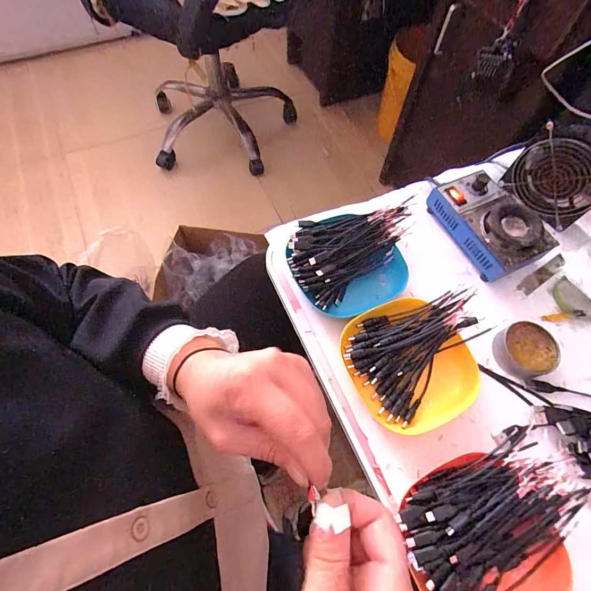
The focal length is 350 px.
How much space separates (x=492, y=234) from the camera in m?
0.454

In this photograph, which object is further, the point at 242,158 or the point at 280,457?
the point at 242,158

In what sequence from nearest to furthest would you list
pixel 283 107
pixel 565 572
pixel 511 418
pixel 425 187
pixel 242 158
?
pixel 565 572 → pixel 511 418 → pixel 425 187 → pixel 242 158 → pixel 283 107

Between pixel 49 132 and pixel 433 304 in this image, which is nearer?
pixel 433 304

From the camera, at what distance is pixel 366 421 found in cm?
38.1

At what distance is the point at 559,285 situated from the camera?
468 millimetres

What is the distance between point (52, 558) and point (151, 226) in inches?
50.91

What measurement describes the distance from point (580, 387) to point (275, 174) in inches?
42.36

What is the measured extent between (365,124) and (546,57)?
66.5cm

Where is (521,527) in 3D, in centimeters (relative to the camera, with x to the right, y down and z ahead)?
(20.8, 21.3, 32.2)

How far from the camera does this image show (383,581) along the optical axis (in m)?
0.176

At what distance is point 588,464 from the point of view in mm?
358

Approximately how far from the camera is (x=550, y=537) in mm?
319

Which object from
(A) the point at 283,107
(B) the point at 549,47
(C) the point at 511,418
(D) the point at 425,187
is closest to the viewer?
(C) the point at 511,418

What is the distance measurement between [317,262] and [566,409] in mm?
325

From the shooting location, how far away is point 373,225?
0.447 meters

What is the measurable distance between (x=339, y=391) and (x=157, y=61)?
1393mm

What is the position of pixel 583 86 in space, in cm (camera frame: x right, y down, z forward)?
(47.7, -34.5, 57.1)

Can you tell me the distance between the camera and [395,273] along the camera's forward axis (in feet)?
1.504

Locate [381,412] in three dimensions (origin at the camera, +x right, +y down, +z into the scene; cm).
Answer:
(9.3, 12.7, 37.8)

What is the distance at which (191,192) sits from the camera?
1.268 meters

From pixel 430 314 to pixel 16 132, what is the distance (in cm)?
158.4

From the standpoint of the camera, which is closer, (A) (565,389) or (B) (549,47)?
(A) (565,389)
